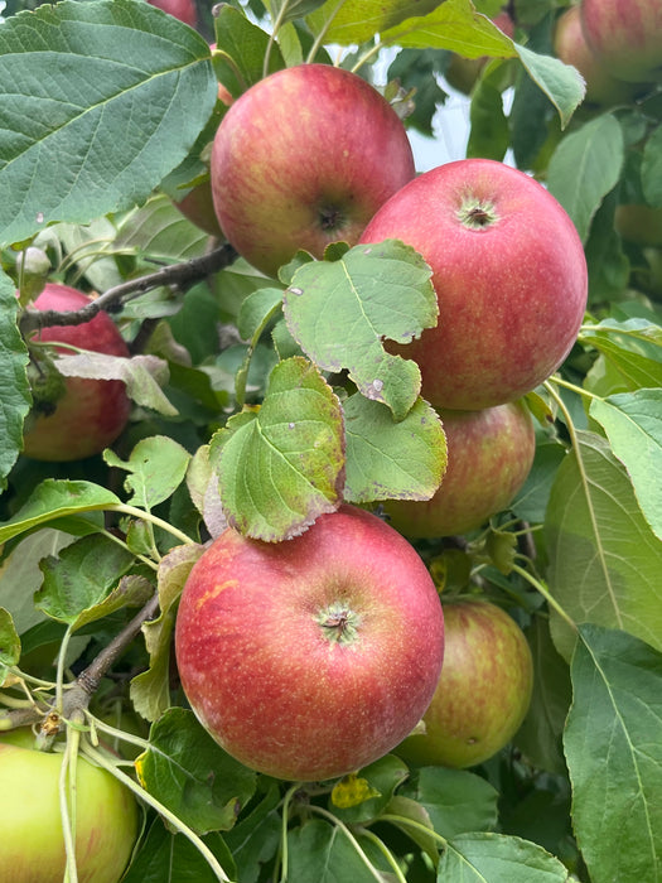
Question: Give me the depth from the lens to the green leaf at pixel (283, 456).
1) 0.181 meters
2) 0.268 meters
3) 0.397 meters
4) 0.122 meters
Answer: 3

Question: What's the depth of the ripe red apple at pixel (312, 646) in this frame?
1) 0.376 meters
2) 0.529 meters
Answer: 1

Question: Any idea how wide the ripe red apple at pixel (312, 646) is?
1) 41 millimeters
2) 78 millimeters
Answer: 2

